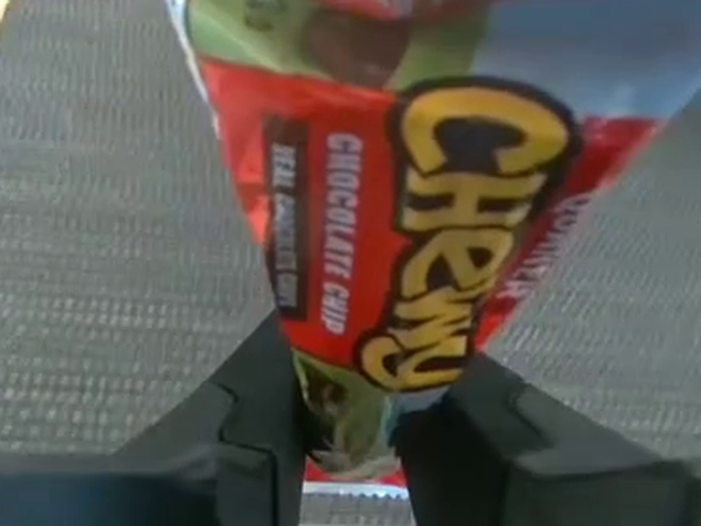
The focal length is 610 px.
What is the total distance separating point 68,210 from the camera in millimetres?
293

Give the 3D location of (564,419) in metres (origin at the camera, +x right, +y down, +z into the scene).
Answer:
(0.023, 0.017, 0.070)

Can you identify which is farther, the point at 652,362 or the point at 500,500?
the point at 652,362

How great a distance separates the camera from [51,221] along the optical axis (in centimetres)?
28.8

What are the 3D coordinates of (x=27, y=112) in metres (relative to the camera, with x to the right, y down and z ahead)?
(-0.180, -0.084, 0.321)

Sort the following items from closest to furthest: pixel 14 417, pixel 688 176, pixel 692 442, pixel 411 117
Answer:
pixel 411 117
pixel 14 417
pixel 692 442
pixel 688 176

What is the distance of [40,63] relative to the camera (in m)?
0.344

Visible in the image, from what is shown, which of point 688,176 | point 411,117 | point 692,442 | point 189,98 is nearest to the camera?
point 411,117

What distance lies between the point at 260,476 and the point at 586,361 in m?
0.282

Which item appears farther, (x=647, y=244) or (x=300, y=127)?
(x=647, y=244)

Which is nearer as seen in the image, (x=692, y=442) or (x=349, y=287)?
(x=349, y=287)

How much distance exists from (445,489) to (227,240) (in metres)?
0.238

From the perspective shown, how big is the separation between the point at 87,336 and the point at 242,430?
224mm

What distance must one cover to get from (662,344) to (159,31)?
342 millimetres

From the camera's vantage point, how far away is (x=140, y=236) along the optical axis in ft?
0.966

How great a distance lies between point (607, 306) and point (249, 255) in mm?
187

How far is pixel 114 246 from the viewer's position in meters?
0.288

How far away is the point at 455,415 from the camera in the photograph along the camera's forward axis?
76 mm

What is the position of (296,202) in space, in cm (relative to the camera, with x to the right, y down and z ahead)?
(-0.5, -0.5, 5.3)

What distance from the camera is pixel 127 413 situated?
247 millimetres

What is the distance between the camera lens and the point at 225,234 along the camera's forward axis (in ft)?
1.003

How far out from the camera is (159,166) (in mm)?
320
